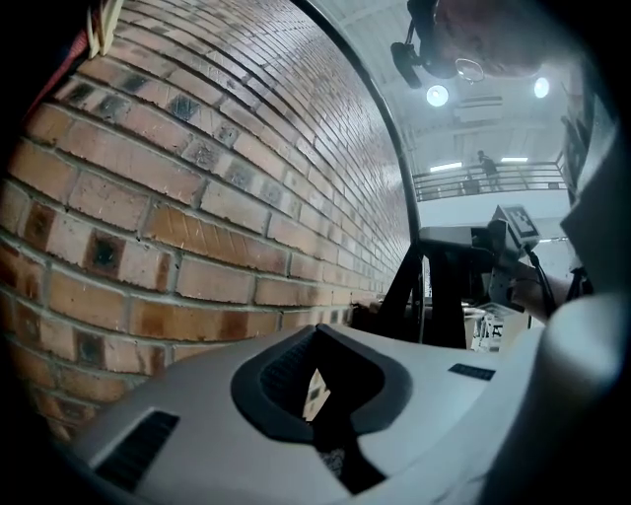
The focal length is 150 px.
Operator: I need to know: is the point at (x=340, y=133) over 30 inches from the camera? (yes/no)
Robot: No.
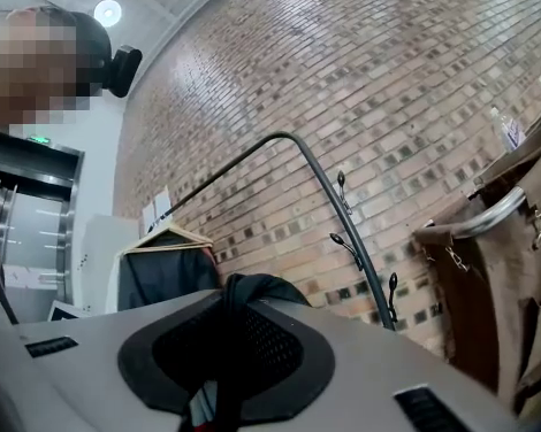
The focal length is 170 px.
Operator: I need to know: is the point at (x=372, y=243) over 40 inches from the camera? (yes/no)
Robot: No.
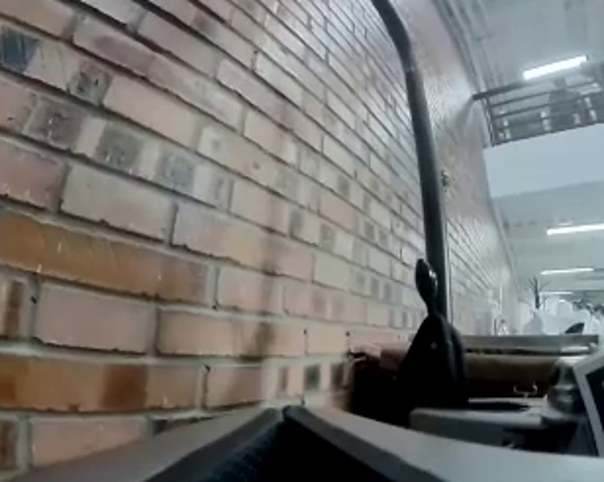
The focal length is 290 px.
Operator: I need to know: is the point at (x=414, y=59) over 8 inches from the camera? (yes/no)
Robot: Yes.
